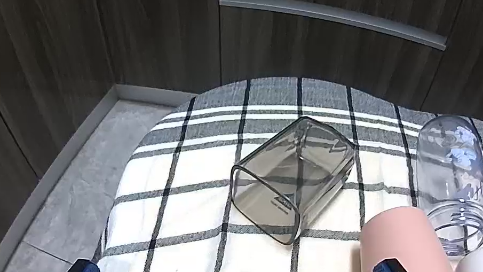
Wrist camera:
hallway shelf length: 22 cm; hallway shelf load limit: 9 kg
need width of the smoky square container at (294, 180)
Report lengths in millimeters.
105 mm.
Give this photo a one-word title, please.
Tabletop
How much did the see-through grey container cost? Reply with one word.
Unknown
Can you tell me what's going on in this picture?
A transparent grey container lies on its side on a plaid cloth, with a pink rounded object and a clear patterned vessel to the right and dark wood-look panels behind.
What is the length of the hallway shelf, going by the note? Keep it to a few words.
22 cm
